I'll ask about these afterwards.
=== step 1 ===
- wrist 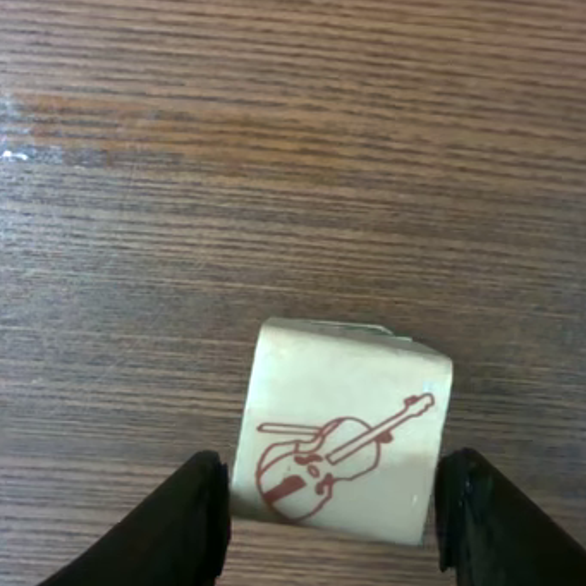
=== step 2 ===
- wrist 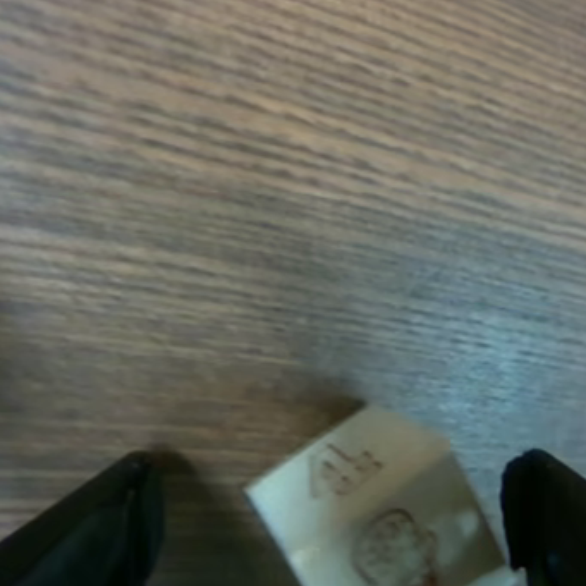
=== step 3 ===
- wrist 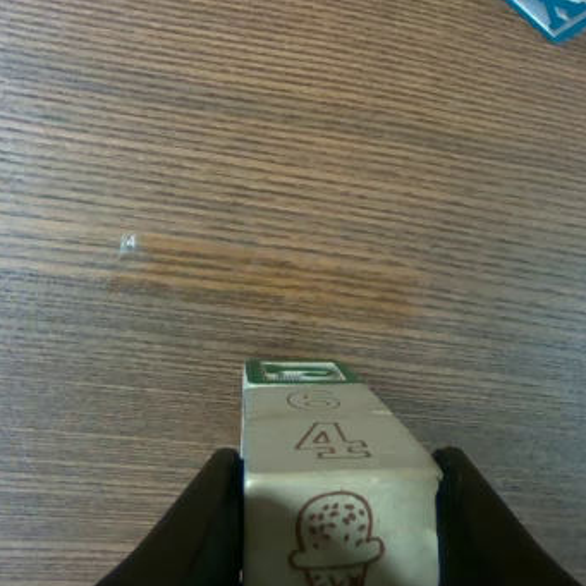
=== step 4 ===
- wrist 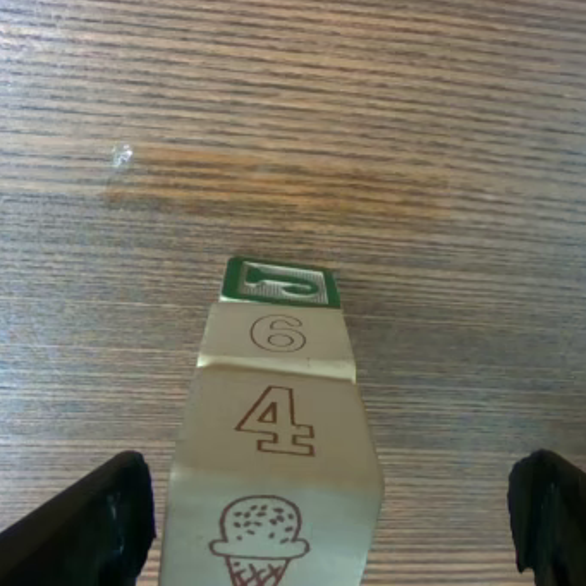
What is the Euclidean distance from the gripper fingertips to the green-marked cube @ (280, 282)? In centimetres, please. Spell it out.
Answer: Six centimetres
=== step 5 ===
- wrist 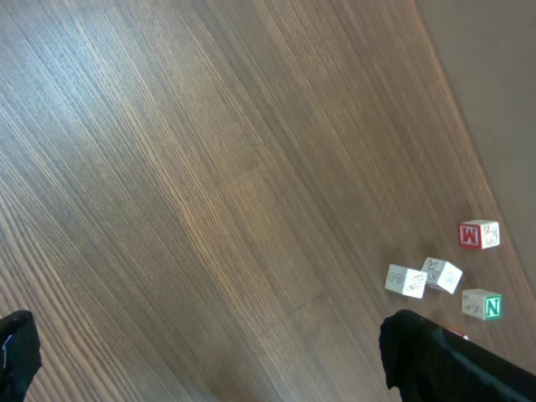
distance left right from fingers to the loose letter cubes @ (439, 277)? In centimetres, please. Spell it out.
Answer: Right twenty-six centimetres
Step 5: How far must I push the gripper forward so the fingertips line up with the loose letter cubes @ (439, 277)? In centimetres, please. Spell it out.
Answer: Twenty-seven centimetres
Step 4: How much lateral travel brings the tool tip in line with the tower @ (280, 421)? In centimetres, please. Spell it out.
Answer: Left one centimetre
